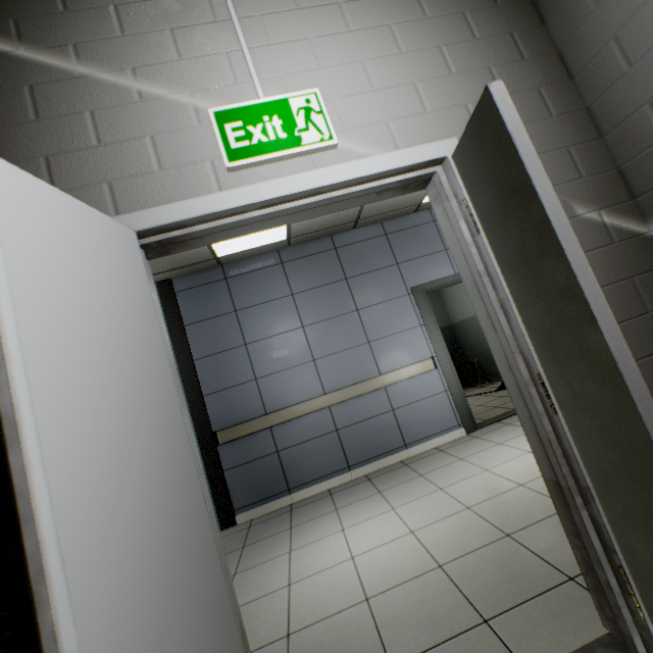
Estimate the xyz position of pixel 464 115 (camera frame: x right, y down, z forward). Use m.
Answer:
(0.64, -0.97, 1.51)

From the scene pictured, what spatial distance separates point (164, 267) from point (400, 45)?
358 centimetres

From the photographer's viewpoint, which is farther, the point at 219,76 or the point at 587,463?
the point at 219,76

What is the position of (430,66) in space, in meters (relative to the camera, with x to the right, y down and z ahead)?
(0.49, -1.22, 1.54)

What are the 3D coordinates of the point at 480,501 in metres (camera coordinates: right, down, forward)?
(1.26, 1.43, 2.67)

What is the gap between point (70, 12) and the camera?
140cm

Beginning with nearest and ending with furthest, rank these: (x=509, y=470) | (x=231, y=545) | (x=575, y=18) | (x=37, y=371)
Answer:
1. (x=37, y=371)
2. (x=575, y=18)
3. (x=509, y=470)
4. (x=231, y=545)

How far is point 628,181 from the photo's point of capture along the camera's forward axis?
1.52 meters

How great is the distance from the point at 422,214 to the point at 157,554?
5.20 m

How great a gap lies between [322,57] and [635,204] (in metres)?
1.59

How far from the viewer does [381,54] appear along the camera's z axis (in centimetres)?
152

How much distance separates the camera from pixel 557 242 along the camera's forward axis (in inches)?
39.1

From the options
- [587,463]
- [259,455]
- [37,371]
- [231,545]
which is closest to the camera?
[37,371]

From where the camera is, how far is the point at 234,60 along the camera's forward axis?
144 centimetres

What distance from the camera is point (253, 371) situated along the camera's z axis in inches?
172

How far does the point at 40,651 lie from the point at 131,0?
7.26 ft

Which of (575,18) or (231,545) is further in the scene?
(231,545)

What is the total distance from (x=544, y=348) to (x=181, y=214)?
1.48 metres

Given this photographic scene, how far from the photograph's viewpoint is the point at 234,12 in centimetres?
146

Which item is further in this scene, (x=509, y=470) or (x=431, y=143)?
(x=509, y=470)

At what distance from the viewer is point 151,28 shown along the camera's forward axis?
143 centimetres

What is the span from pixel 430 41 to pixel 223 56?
974 mm

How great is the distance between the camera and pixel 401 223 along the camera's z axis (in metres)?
5.00
